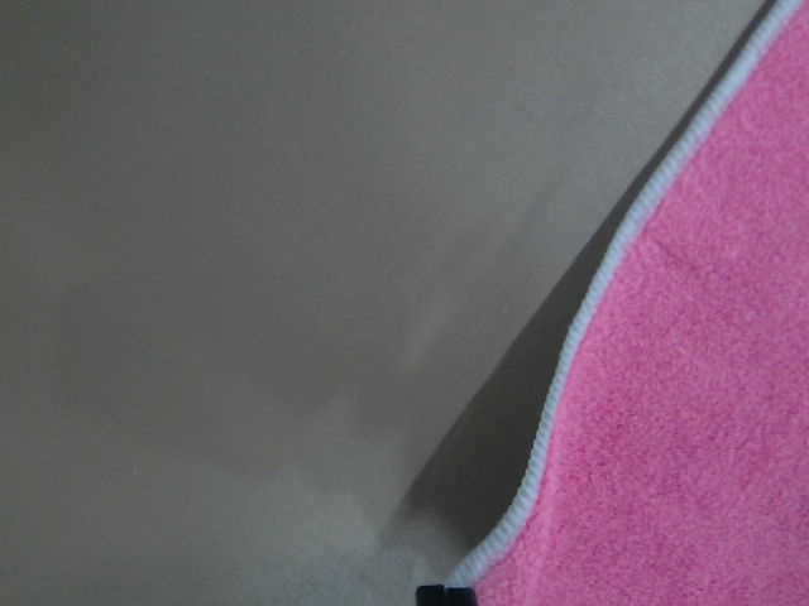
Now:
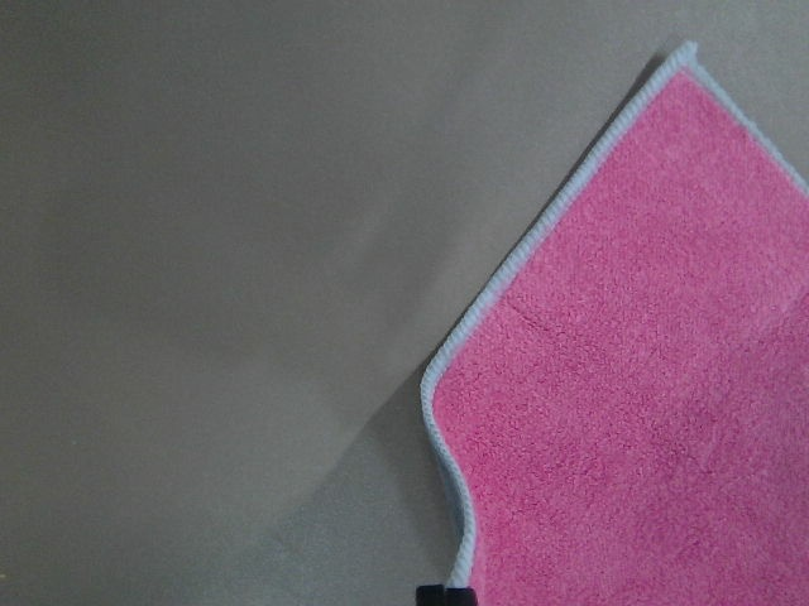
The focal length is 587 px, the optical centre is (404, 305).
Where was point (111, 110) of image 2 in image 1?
[148, 58]
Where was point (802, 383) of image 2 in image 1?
out of view
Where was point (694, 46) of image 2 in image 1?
out of view
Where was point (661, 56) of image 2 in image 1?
out of view
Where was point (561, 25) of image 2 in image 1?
out of view
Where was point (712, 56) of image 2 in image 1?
out of view
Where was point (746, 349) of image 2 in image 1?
out of view
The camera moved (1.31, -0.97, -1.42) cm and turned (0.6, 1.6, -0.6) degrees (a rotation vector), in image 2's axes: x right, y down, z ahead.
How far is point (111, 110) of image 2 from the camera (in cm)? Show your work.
Same point in image 1: (148, 58)
Lens distortion: small
Corrected for the turn = (148, 58) rotated by (-0.6, -1.6, 0.6) degrees = (132, 59)
Shift in y = 59 - 110 = -51 px
Pixels from centre = 59 - 305 = -246 px
Depth = (focal length * move down - pixels from centre * move ahead) / shift = (587 * (-0.97) - (-246) * (-1.42)) / (-51) = (-569.39 - 349.32) / (-51) = -918.71 / (-51) = 18.0 cm
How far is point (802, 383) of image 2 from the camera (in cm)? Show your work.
Same point in image 1: out of view, so can't triangulate
Depth: about 25.0 cm
